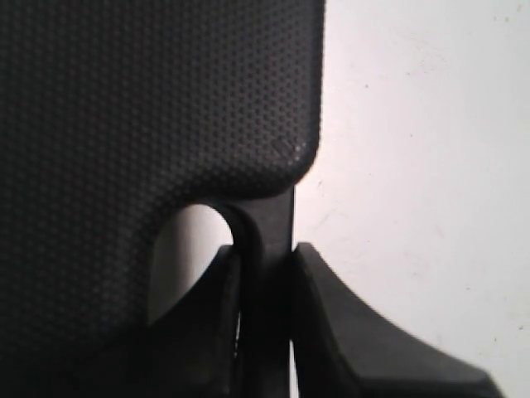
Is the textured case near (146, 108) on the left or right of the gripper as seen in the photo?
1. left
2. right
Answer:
1
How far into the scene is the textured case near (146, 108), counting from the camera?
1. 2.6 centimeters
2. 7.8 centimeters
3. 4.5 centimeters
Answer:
2
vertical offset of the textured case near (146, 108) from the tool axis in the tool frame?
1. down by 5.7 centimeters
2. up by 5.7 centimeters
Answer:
2
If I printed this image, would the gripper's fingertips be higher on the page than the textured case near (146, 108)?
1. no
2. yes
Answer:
1
